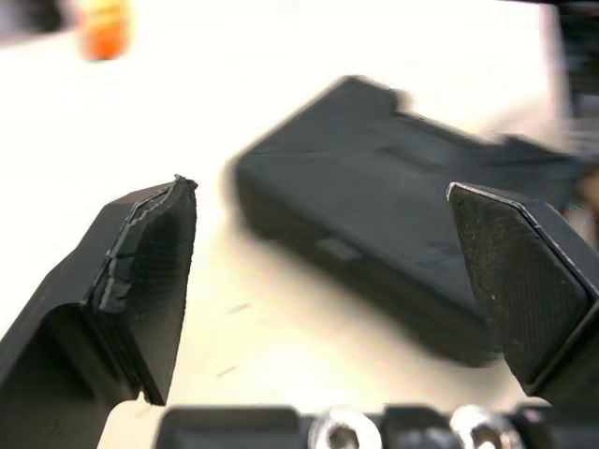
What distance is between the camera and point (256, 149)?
0.271 m

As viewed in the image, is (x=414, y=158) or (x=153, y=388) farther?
(x=414, y=158)

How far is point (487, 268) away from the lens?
0.269ft

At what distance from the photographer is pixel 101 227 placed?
0.066 m

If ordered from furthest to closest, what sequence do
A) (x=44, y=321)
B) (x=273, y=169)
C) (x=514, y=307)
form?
(x=273, y=169), (x=514, y=307), (x=44, y=321)

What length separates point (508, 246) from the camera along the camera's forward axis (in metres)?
0.073

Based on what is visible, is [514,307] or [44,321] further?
[514,307]

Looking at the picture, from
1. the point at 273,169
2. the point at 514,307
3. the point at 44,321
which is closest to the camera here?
the point at 44,321

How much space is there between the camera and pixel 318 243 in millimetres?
244

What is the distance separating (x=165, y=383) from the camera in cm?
7.3

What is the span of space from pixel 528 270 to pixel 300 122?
0.249 m

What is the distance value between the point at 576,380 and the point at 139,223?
78mm

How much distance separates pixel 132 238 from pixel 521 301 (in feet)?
0.238

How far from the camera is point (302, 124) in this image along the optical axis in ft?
0.958

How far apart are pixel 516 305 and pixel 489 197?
2.4 centimetres

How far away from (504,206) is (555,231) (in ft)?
0.037

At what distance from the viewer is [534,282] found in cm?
6.6

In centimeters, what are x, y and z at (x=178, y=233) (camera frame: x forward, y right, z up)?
(8.1, -2.7, -0.2)

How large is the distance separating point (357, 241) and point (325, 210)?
0.030 metres

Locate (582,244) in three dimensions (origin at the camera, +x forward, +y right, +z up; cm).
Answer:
(6.3, 4.9, -0.4)

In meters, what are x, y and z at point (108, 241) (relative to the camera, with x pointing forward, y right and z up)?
(0.062, -0.033, -0.003)

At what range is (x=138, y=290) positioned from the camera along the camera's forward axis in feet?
0.201
